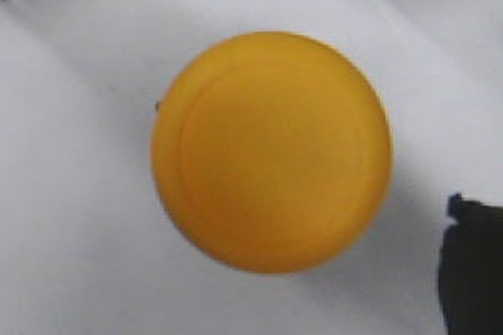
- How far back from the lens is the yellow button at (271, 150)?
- 12.7 centimetres
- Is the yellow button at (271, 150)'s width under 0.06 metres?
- Yes
